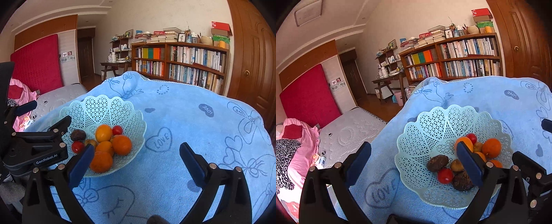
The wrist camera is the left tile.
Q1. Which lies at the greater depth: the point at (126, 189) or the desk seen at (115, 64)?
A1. The desk seen at (115, 64)

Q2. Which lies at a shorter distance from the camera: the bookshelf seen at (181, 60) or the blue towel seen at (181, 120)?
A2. The blue towel

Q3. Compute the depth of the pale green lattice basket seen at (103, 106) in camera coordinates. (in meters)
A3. 0.283 metres

